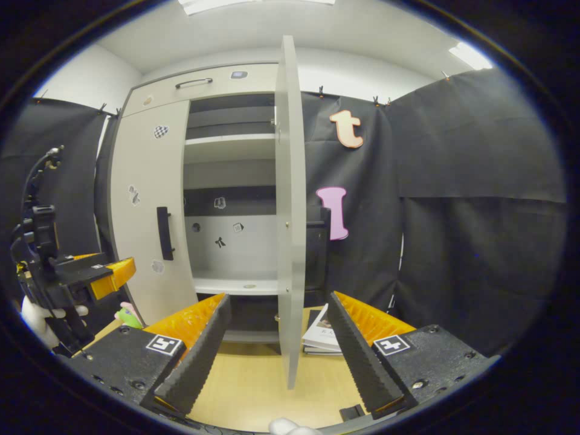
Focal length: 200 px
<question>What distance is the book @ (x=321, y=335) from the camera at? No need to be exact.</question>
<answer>0.58 m</answer>
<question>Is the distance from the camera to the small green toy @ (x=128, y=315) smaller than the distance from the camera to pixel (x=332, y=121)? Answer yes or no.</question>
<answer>Yes</answer>
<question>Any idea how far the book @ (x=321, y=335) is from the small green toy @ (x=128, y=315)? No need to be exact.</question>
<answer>0.81 m</answer>
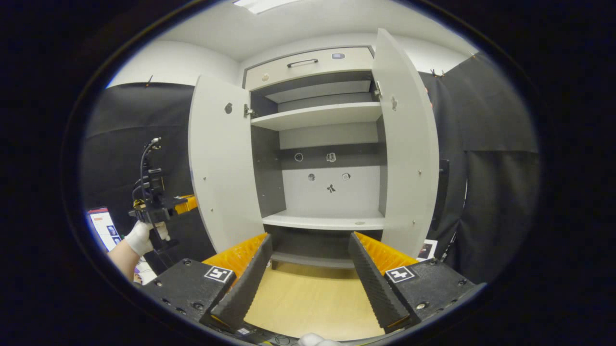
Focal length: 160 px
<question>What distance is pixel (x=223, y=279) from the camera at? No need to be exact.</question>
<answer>0.06 m</answer>
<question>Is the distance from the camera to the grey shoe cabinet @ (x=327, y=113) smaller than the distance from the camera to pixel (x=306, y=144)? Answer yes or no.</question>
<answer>Yes</answer>
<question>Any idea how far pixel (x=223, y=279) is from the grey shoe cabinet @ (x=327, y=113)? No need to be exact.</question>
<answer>0.56 m</answer>
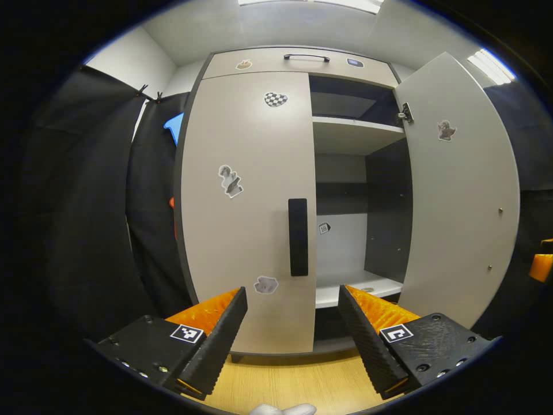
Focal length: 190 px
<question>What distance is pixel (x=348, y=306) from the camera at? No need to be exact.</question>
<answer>0.11 m</answer>
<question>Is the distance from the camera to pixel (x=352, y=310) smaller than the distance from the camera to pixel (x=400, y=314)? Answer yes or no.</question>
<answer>No</answer>
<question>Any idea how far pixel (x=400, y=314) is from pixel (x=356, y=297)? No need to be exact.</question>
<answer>0.04 m</answer>
